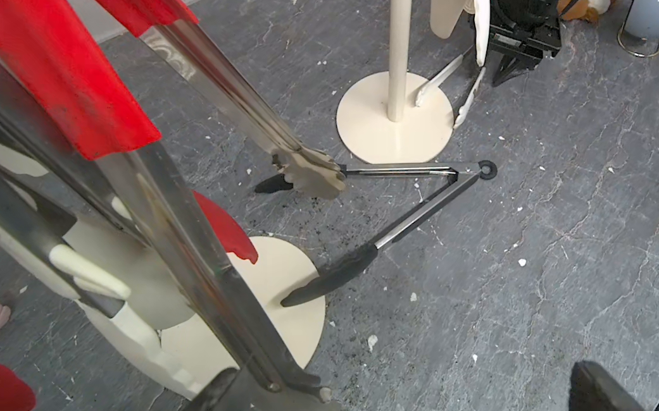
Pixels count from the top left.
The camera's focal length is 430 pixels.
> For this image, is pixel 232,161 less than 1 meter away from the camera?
yes
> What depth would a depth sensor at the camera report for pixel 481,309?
0.386 meters
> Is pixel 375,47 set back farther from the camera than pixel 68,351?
yes
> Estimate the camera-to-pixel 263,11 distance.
0.616 meters
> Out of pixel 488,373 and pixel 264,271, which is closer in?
pixel 488,373
